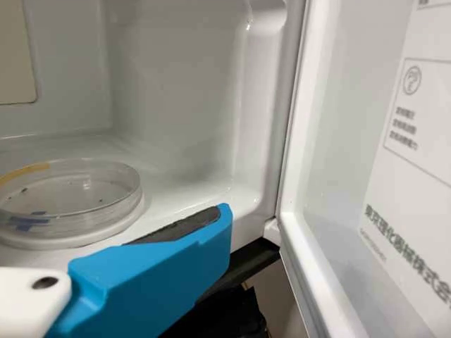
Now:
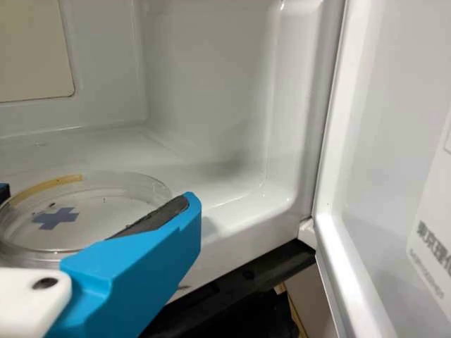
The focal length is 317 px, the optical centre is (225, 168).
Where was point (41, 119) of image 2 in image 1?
[1, 125]
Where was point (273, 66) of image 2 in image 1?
[240, 80]
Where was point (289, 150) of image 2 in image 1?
[255, 156]
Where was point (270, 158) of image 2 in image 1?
[237, 164]
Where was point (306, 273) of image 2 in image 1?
[268, 269]
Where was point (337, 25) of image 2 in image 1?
[297, 47]
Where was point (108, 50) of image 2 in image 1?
[73, 58]
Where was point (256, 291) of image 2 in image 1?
[226, 287]
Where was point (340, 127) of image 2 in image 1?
[300, 135]
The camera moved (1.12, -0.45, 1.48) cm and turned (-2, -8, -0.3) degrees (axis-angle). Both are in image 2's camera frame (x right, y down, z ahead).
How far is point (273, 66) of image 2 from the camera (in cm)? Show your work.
In image 1: (240, 80)
Lens distortion: small
With the camera's turn undone = (240, 80) rotated by (2, 8, 0.3) degrees = (286, 67)
Shift in x = 286 − 273 = 13 px
Pixels from centre = 286 − 225 = 61 px
Depth = (focal length × move right − pixels from centre × move ahead) ÷ shift = (317 × 1.12 − 61 × 1.48) ÷ 13 = (355.04 − 90.28) ÷ 13 = 264.76 ÷ 13 = 20.4 cm
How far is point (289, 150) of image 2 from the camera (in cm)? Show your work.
In image 1: (255, 156)
Lens distortion: small
With the camera's turn undone = (255, 156) rotated by (2, 8, 0.3) degrees = (301, 145)
Shift in x = 301 − 289 = 12 px
Pixels from centre = 301 − 225 = 76 px
Depth = (focal length × move right − pixels from centre × move ahead) ÷ shift = (317 × 1.12 − 76 × 1.48) ÷ 12 = (355.04 − 112.48) ÷ 12 = 242.56 ÷ 12 = 20.2 cm
